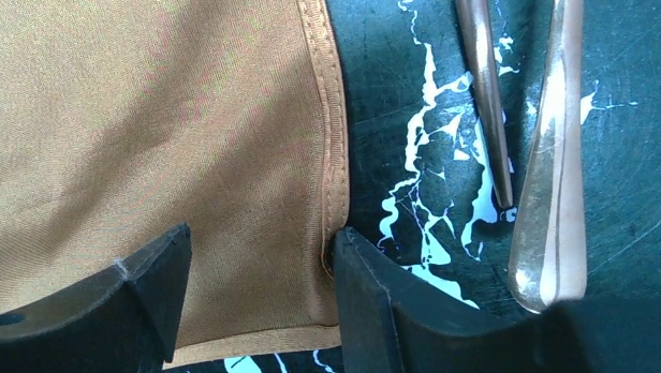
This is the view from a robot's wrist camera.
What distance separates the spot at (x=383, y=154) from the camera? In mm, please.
I'd estimate 145 millimetres.
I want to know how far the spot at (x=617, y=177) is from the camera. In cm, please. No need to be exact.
About 14 centimetres from the camera.
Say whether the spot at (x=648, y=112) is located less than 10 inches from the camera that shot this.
yes
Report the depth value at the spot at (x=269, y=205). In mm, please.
About 153 millimetres.
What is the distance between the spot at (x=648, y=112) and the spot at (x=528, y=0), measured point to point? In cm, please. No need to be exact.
Best guess: 5 centimetres.
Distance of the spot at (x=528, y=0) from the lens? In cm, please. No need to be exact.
I'd say 13 centimetres.
